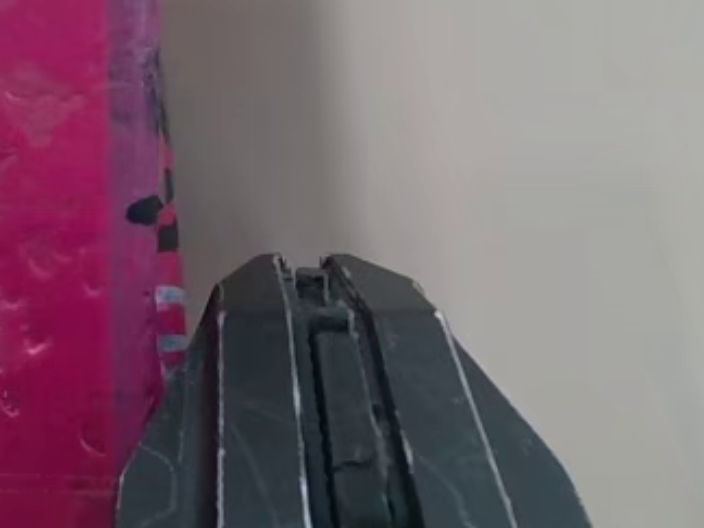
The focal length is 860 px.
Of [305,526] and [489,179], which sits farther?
[489,179]

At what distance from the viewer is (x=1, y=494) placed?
3.34 inches

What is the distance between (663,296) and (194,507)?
0.274 feet

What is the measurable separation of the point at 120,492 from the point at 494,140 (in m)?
0.08

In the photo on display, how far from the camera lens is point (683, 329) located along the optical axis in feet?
0.41

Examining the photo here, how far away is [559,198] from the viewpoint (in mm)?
126

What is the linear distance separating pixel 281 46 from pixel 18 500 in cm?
7.3

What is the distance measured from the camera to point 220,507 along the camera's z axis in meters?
0.06

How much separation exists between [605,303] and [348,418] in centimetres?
6.6

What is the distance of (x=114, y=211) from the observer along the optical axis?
91mm

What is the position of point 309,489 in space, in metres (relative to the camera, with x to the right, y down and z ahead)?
(-0.003, 0.016, 0.062)

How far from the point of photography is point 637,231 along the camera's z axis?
0.414ft

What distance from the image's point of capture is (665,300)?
0.12 meters

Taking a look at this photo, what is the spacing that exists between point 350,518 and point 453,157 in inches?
2.83

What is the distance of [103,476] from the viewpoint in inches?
3.42

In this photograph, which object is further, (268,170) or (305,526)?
(268,170)

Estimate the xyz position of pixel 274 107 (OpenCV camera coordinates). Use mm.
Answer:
(-11, -23, 122)

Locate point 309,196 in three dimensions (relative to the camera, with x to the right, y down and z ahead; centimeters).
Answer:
(-0.6, -1.0, 12.0)

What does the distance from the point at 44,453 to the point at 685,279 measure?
0.09 m

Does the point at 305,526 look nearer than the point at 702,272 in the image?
Yes

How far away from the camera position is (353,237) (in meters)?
0.12
